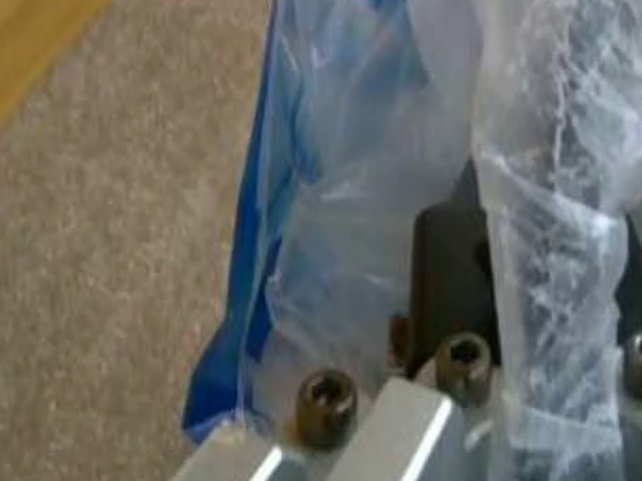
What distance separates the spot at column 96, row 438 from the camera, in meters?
about 0.378 meters
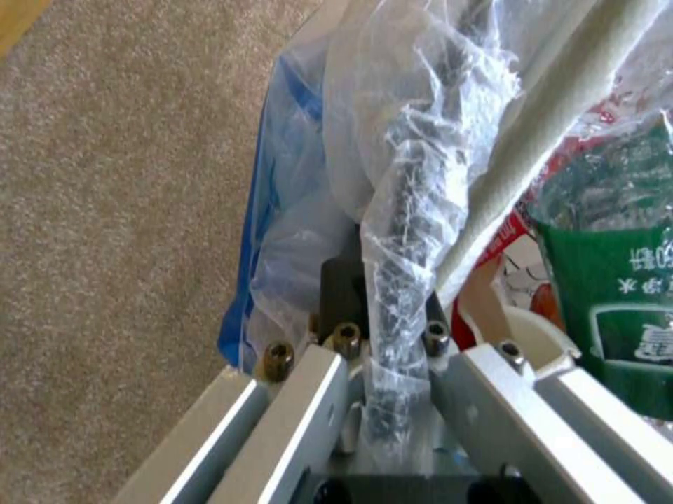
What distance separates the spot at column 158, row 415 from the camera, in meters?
about 0.271 meters
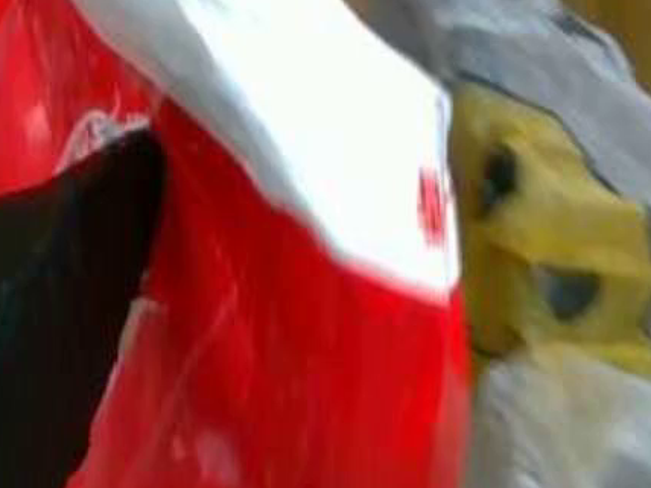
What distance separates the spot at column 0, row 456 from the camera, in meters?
about 0.084 meters
